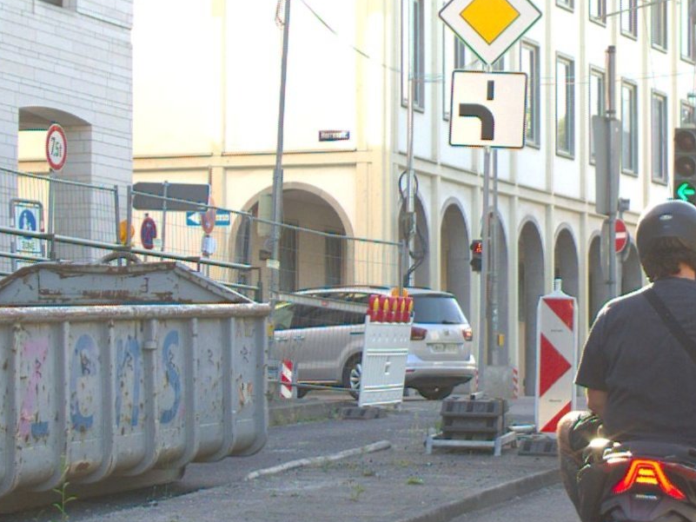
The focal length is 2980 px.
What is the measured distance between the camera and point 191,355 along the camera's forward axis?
18.9m

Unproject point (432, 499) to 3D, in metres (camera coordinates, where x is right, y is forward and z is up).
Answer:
(0.50, 17.76, -1.41)

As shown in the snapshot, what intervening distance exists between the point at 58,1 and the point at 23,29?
4.13ft

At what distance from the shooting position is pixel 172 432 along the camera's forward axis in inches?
728

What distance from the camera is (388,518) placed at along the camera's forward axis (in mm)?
16366

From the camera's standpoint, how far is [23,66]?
123 feet

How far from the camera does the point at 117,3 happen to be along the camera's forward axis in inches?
1598

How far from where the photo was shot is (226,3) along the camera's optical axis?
54.5 metres

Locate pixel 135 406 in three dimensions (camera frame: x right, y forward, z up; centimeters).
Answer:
(-128, 1786, -86)

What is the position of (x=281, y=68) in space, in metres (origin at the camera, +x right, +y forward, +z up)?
(-1.20, 54.13, 3.48)

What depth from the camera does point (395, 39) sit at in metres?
53.3

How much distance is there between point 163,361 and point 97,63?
21830 mm

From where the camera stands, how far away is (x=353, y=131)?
53.5m

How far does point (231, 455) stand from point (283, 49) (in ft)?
114

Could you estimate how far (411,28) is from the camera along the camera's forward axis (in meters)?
53.2
